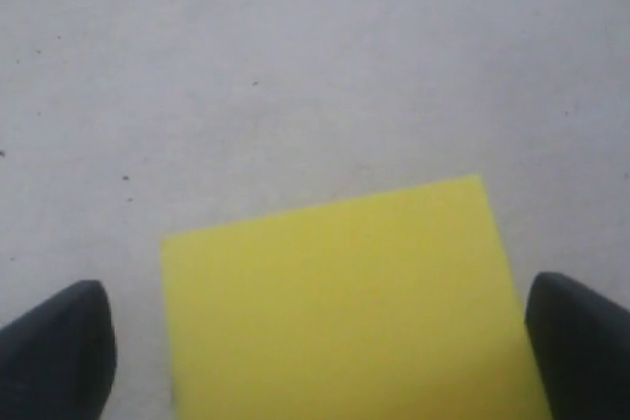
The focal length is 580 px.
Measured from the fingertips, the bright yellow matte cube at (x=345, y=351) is 2.3 centimetres away.
